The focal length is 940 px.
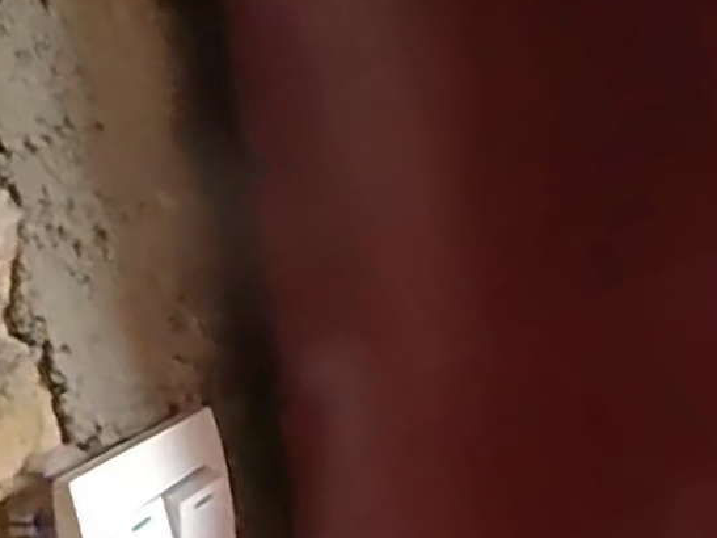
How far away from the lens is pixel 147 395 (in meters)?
0.337

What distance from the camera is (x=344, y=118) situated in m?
0.714

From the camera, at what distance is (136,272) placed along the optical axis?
0.348 m

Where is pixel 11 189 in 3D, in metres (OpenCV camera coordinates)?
(-0.109, -0.025, 0.291)

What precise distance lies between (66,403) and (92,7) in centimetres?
14.4

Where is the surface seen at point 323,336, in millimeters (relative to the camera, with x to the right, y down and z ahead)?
(-29, 51, 715)

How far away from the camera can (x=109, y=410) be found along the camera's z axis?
314 mm

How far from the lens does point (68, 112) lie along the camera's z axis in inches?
12.77

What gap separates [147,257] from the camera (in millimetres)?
359

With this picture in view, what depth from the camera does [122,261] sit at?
339 millimetres

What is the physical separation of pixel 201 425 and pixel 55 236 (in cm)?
8.6

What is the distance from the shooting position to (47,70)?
1.035 ft

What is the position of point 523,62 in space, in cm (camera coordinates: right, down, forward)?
(11.6, -14.8, 68.1)

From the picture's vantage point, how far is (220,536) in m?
0.330

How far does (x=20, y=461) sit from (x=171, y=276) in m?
0.108
